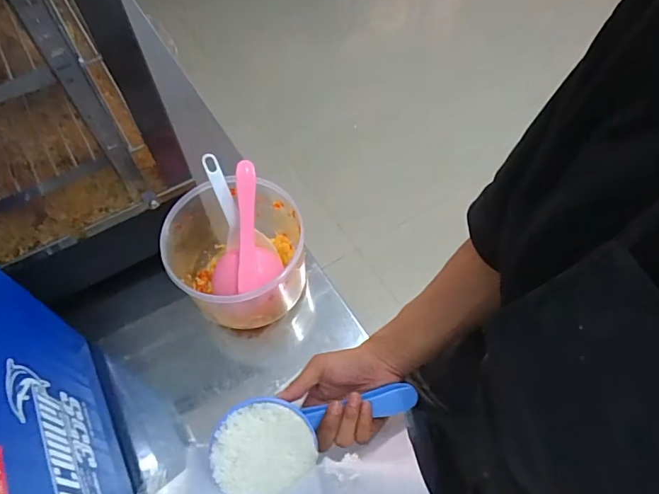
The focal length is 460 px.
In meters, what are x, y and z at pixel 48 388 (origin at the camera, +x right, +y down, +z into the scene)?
(-0.244, 0.123, 0.400)

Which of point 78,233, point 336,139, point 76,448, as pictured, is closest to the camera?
point 76,448

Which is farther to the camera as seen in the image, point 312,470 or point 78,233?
point 78,233

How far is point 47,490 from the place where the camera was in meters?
0.33

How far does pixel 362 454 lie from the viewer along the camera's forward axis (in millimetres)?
437

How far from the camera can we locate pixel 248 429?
425 mm

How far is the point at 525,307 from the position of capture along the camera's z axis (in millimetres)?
273

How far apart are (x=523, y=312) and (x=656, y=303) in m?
0.07

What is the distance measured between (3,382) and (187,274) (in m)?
0.29

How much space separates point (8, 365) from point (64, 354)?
0.404 feet

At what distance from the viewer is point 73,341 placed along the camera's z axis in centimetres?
51.7

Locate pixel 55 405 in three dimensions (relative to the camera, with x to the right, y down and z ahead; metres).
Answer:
(-0.236, 0.137, 0.397)

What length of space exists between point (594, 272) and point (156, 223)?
51.6 centimetres

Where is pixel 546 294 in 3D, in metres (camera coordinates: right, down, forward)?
(0.123, 0.027, 0.263)

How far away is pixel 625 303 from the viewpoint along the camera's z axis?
8.94 inches

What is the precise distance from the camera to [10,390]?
34.5cm

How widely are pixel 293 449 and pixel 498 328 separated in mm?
237

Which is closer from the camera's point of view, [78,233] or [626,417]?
[626,417]

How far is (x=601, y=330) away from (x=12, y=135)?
69.3 cm

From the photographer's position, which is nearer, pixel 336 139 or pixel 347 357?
pixel 347 357

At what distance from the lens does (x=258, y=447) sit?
424mm

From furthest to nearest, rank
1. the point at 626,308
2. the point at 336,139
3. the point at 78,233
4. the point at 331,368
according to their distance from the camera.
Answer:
the point at 336,139, the point at 78,233, the point at 331,368, the point at 626,308

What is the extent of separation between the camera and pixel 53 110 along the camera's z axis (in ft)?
2.02
